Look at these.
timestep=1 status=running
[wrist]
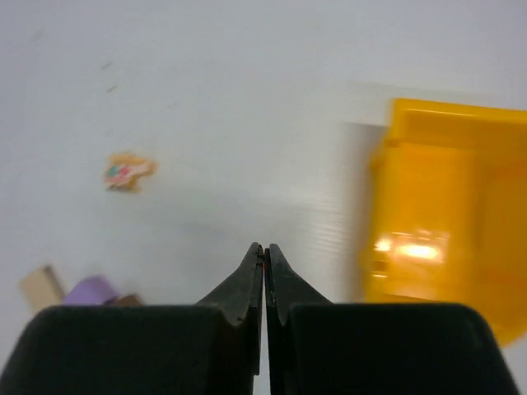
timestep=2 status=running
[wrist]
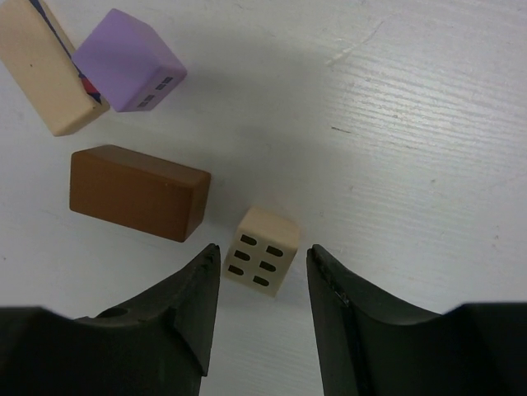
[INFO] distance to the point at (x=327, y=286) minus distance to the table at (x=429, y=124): -5 cm.
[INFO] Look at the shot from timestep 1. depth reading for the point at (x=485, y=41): 31 cm.
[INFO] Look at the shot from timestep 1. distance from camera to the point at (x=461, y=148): 29 cm.
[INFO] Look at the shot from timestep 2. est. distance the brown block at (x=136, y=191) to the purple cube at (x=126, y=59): 6 cm.
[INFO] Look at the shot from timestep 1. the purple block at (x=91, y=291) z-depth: 29 cm.
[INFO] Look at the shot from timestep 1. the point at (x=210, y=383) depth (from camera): 3 cm.
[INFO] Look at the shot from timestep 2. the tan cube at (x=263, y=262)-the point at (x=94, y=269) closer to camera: The tan cube at (x=263, y=262).
